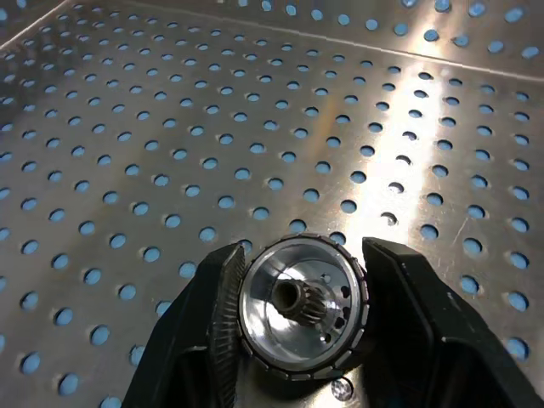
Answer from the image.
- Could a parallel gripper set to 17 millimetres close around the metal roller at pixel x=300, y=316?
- no
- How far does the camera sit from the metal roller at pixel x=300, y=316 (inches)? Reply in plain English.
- The metal roller at pixel x=300, y=316 appears at a camera distance of 3.5 inches.
